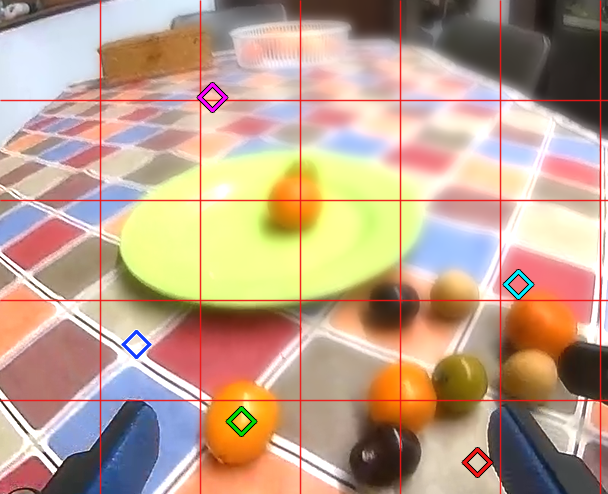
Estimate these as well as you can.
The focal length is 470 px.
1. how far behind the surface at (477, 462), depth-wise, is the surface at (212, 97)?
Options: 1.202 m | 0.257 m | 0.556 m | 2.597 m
0.556 m
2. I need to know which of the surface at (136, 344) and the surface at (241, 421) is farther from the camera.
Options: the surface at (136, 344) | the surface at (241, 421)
the surface at (136, 344)
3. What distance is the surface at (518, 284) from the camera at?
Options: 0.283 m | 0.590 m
0.283 m
